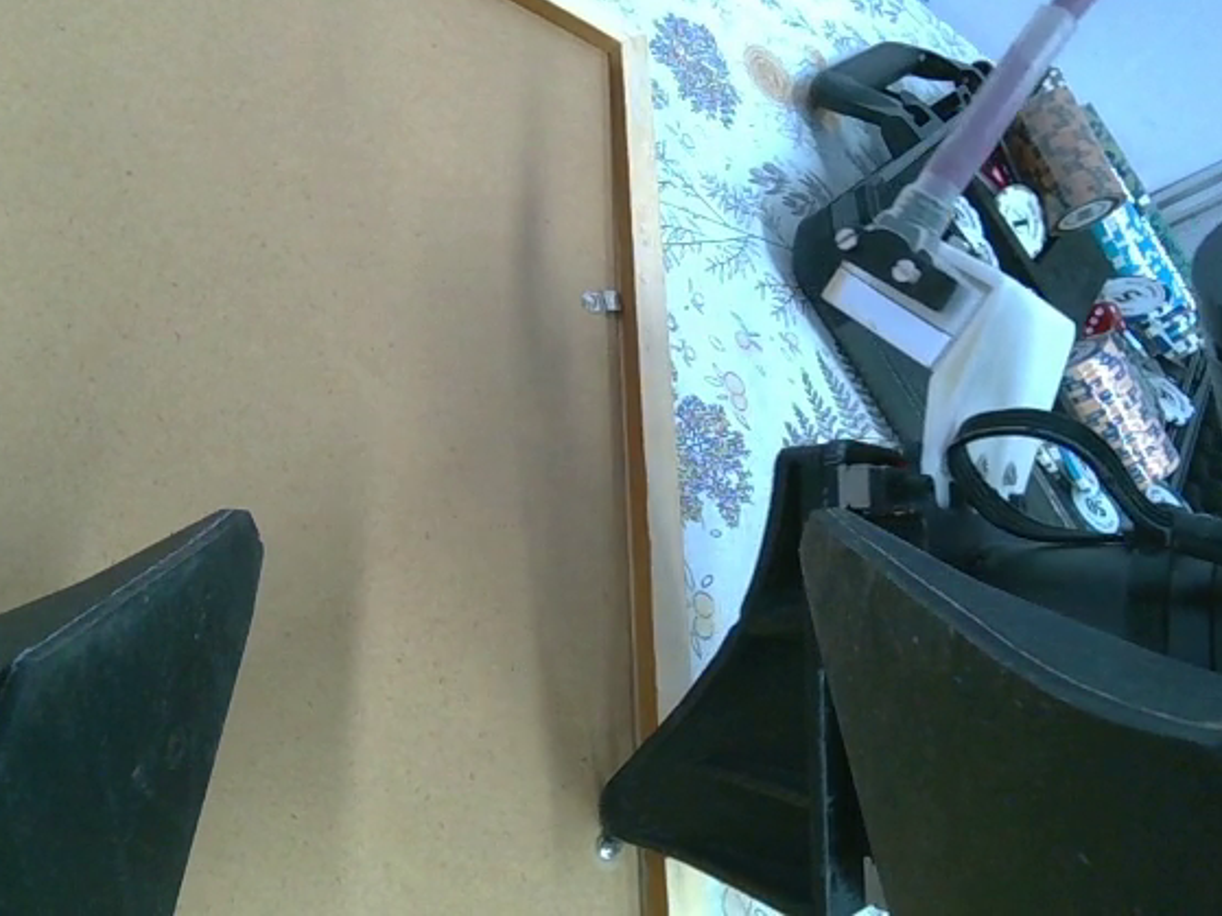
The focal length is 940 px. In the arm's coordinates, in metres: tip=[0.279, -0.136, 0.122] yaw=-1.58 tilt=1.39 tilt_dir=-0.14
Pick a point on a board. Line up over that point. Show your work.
Board: pixel (136, 162)
Going straight down, the gripper lands at: (270, 645)
Error right in the image ~ -0.056 m
Error up in the image ~ 0.121 m
Image right, in the arm's axes = (cos(yaw), sin(yaw)) = (cos(-1.58), sin(-1.58)) = (-0.009, -1.000)
Image up, in the arm's axes = (-sin(yaw), cos(yaw)) = (1.000, -0.009)
Move = error right * image right + error up * image up = -0.056 * (-0.009, -1.000) + 0.121 * (1.000, -0.009) = (0.122, 0.055) m
Goal = tip + move = (0.279, -0.136) + (0.122, 0.055) = (0.401, -0.081) m
Length of the move = sqrt(0.122**2 + 0.055**2) = 0.134 m
Lined up before the move (within 0.02 m)? 0.134 >= 0.02, so no
